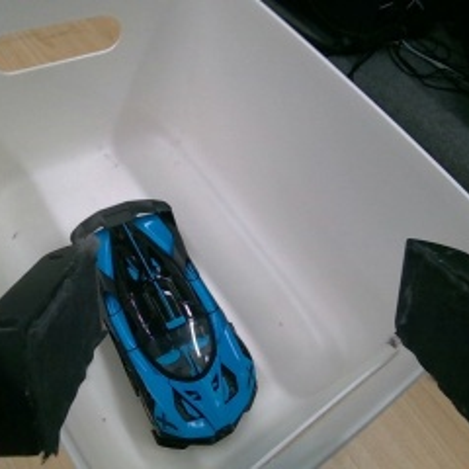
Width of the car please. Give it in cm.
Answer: Approx. 6.0 cm.
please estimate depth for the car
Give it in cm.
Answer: Approx. 22.6 cm.
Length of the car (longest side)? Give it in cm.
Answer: Approx. 14.7 cm.
